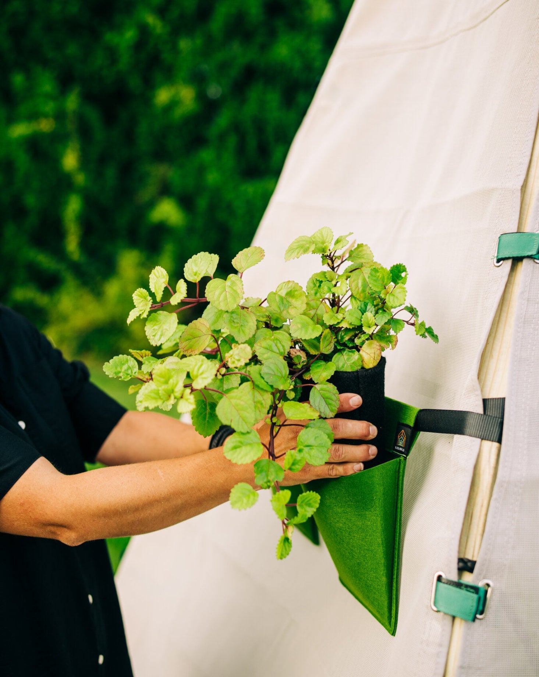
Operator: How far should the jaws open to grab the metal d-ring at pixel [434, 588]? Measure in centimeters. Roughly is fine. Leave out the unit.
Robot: 4
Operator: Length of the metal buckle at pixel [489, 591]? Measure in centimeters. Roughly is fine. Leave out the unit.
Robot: 4
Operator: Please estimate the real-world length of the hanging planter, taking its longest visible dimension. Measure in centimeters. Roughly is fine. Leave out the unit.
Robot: 49
